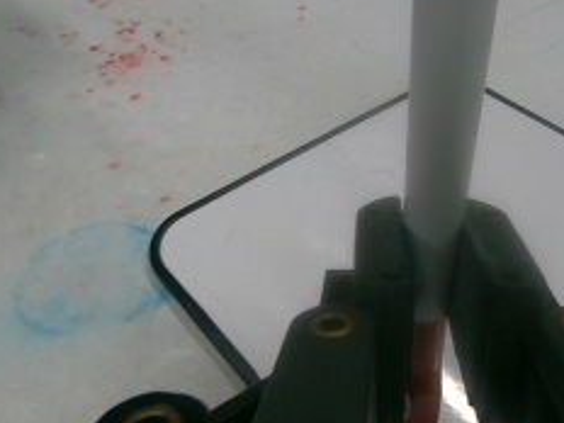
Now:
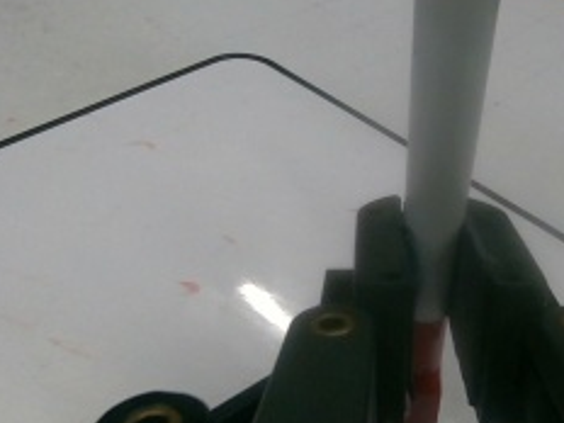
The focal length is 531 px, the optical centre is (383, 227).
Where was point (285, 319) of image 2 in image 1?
hidden
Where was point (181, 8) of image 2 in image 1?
[379, 32]
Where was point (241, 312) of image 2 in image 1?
hidden
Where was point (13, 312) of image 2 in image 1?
hidden
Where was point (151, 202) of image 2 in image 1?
hidden
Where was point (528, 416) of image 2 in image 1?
on the gripper
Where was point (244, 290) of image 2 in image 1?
hidden
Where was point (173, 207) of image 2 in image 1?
hidden
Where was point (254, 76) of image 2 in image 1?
hidden
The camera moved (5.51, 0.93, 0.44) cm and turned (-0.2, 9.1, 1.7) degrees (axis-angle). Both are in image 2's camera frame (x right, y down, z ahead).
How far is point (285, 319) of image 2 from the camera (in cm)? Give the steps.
Same point in image 1: hidden, so can't triangulate
Depth ≈ 15.1 cm
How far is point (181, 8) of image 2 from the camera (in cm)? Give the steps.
Same point in image 1: (379, 32)
Lens distortion: small
Without the rotation = (379, 32) rotated by (0.2, -9.1, -1.7) degrees = (288, 28)
Parallax in x = 288 - 181 = 107 px
Pixels from centre = 288 - 383 = -95 px
Depth = (focal length × move right - pixels from centre × move ahead) / parallax = (531 × 5.51 - (-95) × 0.44) / 107 = (2925.81 - (-41.8)) / 107 = 2967.61 / 107 = 27.7 cm
